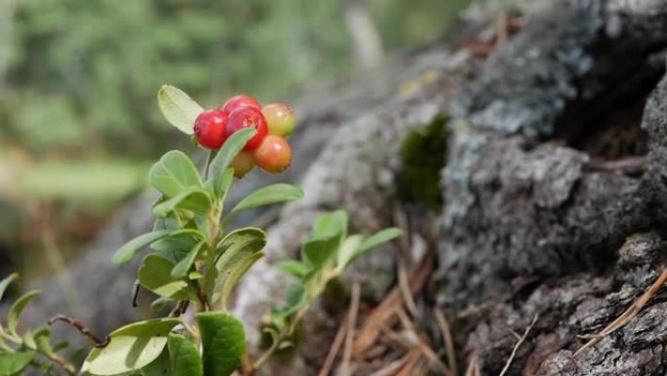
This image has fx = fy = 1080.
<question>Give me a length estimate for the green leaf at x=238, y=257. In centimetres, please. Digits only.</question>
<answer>1.8</answer>
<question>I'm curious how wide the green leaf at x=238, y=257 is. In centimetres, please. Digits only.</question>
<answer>0.8</answer>
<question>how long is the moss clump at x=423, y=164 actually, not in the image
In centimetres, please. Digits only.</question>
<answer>2.9</answer>
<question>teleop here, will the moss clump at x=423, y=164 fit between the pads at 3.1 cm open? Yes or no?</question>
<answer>yes</answer>
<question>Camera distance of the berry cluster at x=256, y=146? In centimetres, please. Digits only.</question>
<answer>22.9</answer>
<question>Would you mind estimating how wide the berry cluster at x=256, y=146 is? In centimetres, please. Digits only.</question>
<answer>2.1</answer>
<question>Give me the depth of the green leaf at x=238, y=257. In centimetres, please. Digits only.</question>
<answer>23.5</answer>
